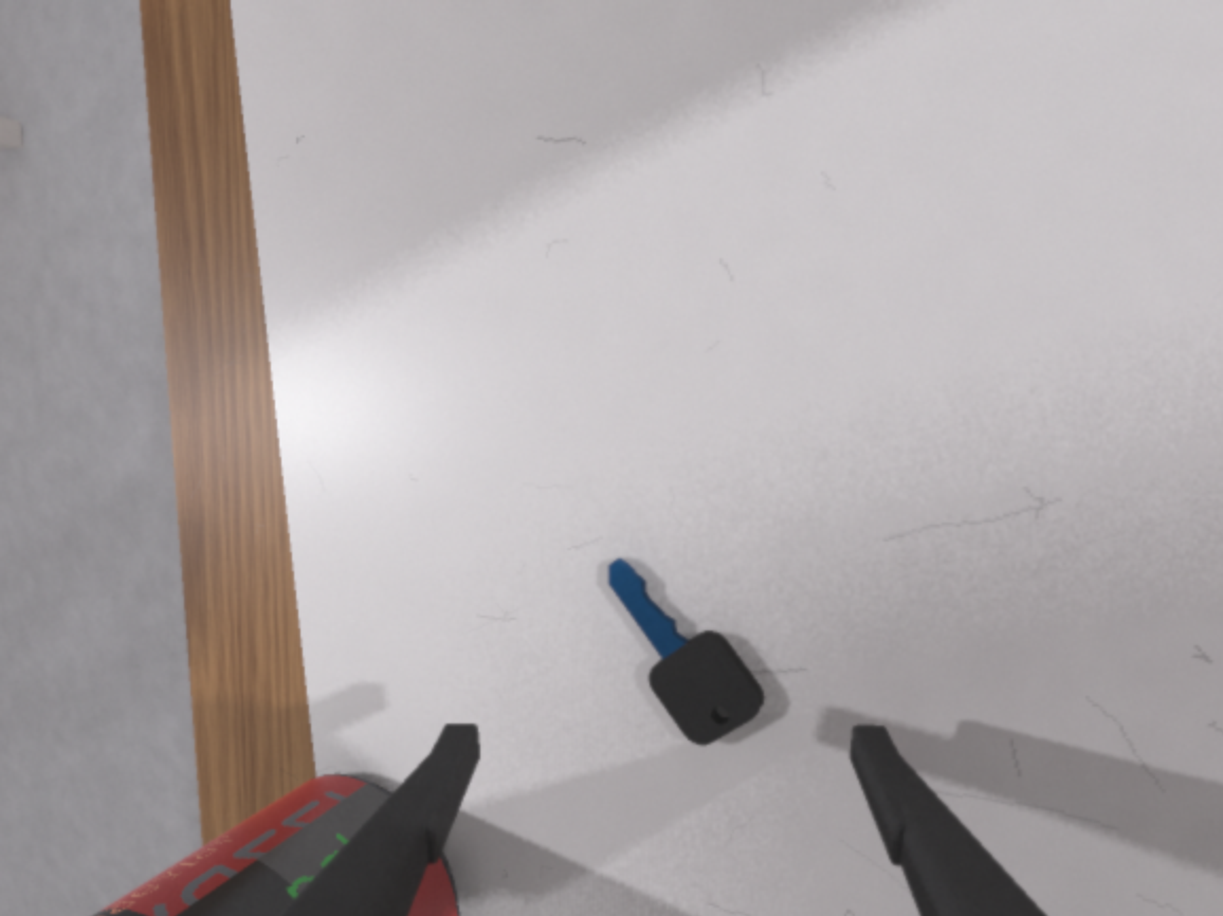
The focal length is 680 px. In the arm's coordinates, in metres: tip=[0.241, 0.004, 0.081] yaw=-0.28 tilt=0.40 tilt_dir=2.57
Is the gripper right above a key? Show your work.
Key: at (690, 667)
Going straight down, the gripper lands at: (701, 694)
Offset right in the picture ≈ -0.003 m
Offset up in the picture ≈ 0.005 m
Picture right, in the arm's axes = (cos(yaw), sin(yaw)) = (cos(-0.28), sin(-0.28)) = (0.961, -0.276)
Picture up, in the arm's axes = (-sin(yaw), cos(yaw)) = (0.276, 0.961)
Move = offset right * picture right + offset up * picture up = -0.003 * (0.961, -0.276) + 0.005 * (0.276, 0.961) = (-0.002, 0.006) m
New position = tip + move = (0.241, 0.004) + (-0.002, 0.006) = (0.239, 0.010) m
Length of the move = sqrt((-0.002)^2 + 0.006^2) = 0.006 m
Lined up (within 0.02 m)? 0.006 < 0.02, so yes
